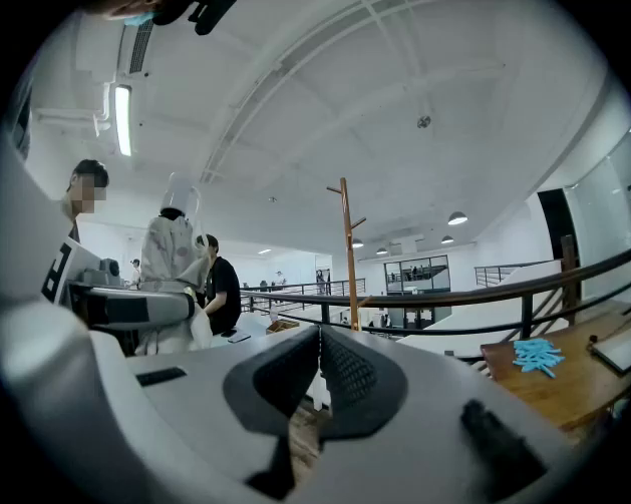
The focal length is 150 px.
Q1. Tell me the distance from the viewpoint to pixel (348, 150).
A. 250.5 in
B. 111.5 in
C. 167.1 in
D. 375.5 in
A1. B

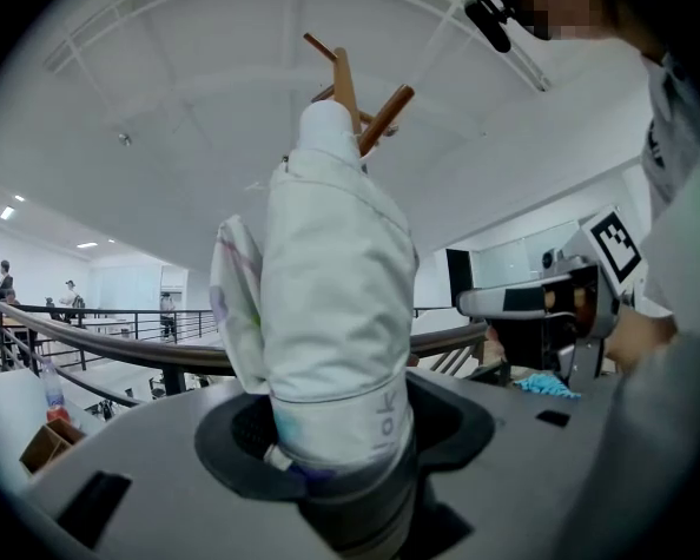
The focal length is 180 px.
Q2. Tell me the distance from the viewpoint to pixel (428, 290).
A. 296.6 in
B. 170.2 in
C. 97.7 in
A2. B

